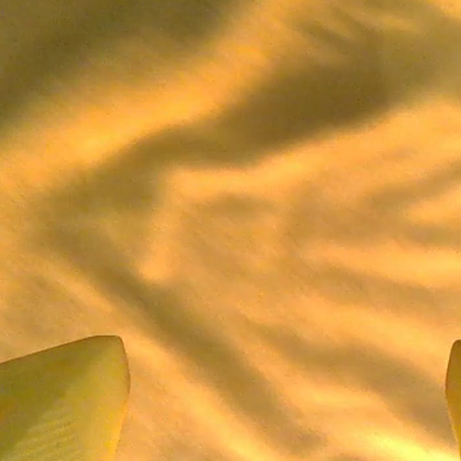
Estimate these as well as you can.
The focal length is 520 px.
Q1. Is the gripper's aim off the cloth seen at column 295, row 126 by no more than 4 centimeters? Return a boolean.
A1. True

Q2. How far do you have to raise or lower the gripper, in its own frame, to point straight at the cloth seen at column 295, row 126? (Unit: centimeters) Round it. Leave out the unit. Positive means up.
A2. 3

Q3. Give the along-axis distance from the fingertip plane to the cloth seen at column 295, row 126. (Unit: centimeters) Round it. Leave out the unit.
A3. 4

